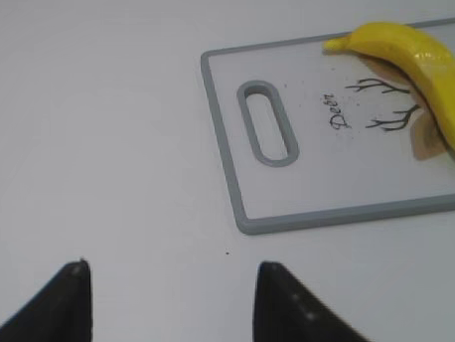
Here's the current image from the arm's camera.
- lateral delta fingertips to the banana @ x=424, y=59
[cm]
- right by 23.2 centimeters
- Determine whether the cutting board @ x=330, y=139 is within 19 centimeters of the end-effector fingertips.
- no
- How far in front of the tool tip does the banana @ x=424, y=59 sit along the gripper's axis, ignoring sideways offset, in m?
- 0.352 meters
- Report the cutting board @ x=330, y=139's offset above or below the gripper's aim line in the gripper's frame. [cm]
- down by 5.5 centimeters
